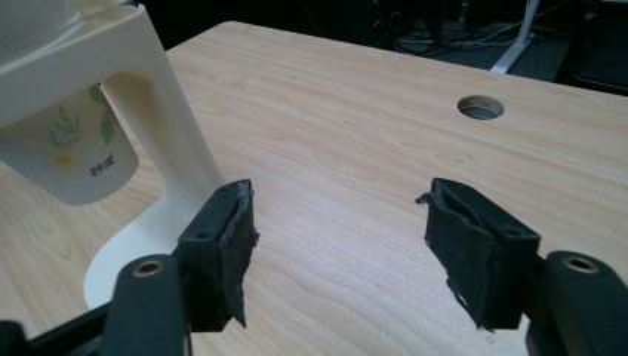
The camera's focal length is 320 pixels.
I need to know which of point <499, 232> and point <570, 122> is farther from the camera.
Point <570, 122>

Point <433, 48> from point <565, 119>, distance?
163.7 centimeters

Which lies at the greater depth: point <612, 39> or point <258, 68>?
Point <612, 39>

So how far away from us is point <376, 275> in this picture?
24.4 centimeters

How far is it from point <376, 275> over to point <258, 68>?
38.4 centimeters

